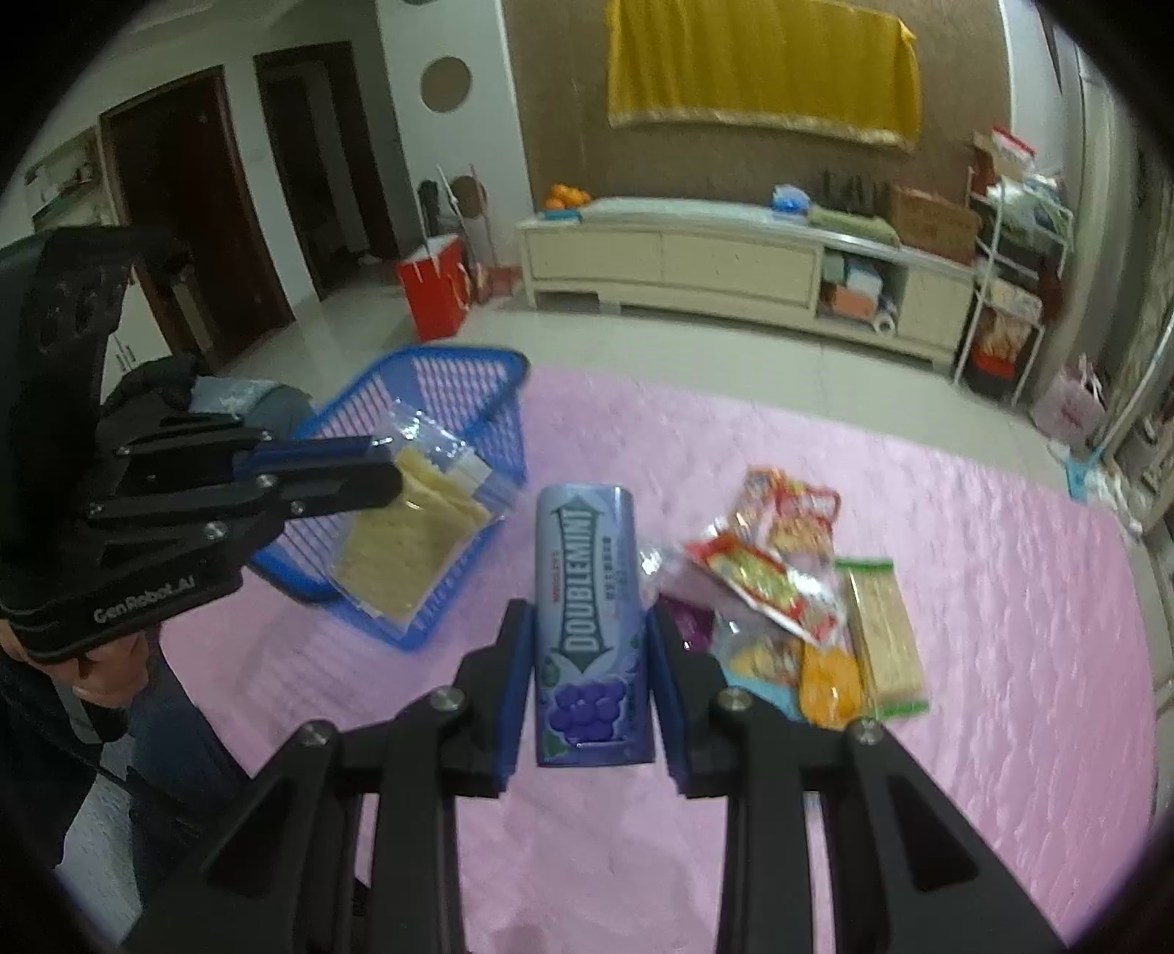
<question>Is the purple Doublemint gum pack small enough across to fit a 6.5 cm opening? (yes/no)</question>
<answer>Yes</answer>
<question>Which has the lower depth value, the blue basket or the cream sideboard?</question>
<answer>The blue basket</answer>
